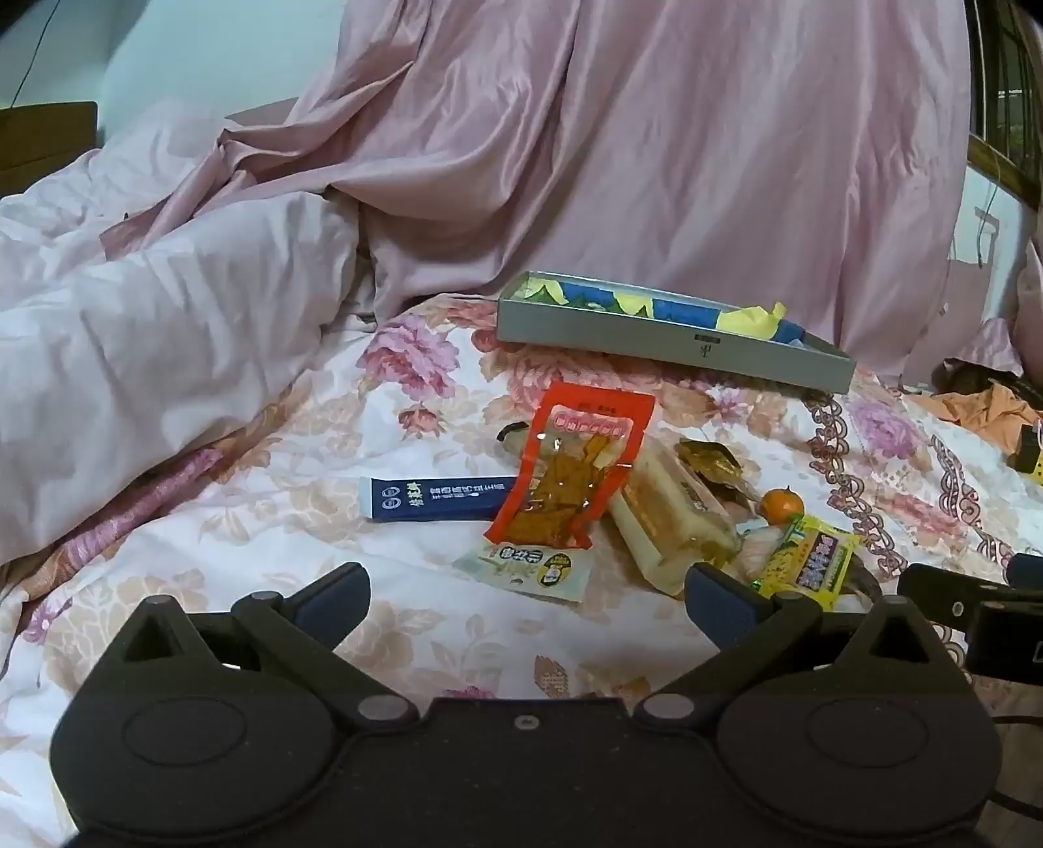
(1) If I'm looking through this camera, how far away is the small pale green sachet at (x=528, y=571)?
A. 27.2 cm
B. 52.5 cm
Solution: A.
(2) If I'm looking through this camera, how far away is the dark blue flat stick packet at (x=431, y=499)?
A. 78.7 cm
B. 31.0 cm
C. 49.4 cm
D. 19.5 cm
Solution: B.
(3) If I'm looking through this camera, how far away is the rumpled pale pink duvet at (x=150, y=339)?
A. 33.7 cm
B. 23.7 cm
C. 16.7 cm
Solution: B.
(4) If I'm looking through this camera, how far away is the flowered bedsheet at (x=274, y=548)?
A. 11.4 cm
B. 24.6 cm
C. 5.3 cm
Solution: B.
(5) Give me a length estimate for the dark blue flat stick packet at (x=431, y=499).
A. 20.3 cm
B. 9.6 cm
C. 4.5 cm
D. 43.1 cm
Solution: B.
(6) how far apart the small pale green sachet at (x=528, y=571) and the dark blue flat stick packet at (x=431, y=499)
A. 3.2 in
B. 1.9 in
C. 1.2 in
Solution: A.
